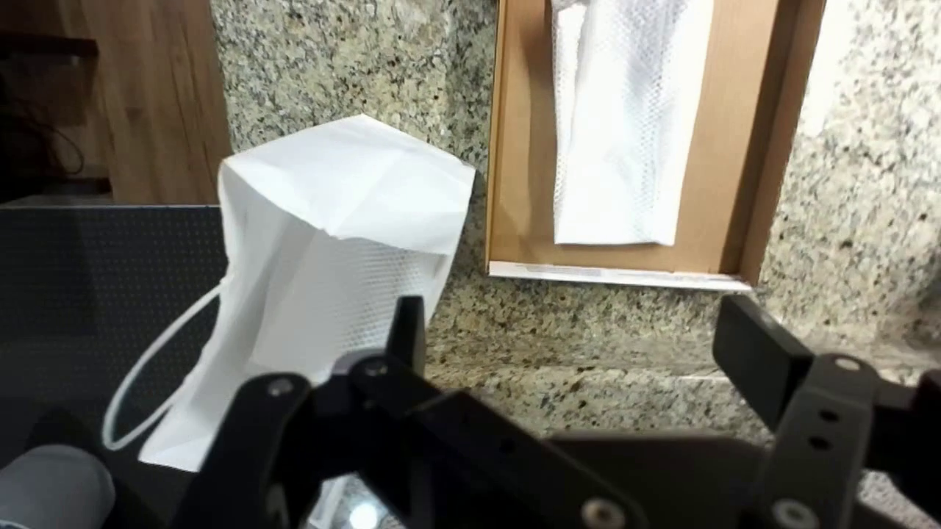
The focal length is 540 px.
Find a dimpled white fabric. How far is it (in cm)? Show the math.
Location: (628, 42)
Edges: (556, 122), (694, 122)
Size in pixels = 694 − 556 = 138 px
Real size ≈ 14.6 cm
Depth = focal length × real size / size in pixels = 540 × 14.6 / 138 = 57.1 cm
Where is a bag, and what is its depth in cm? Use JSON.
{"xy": [344, 197], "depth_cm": 35.9}
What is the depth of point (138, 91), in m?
1.361
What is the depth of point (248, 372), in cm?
39.3
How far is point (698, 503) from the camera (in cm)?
8.1
